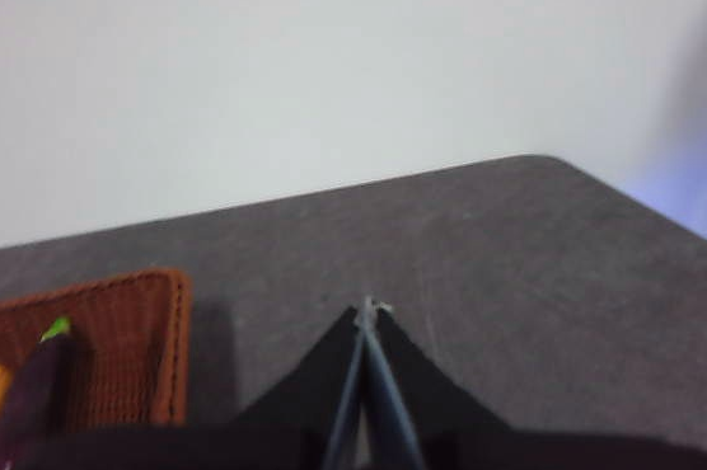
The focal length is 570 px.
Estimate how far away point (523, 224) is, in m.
0.624
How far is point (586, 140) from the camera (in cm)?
82.1
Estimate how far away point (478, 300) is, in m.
0.499
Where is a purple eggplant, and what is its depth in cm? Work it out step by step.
Position in the image: (32, 413)
Endpoints: (10, 387), (64, 412)
Size in the image = sqrt((64 - 10)^2 + (412 - 387)^2) = 60 px
True size ≈ 3.8 cm
Distance from the camera = focal length * true size / size in the image = 570 * 3.8 / 60 = 36.1 cm
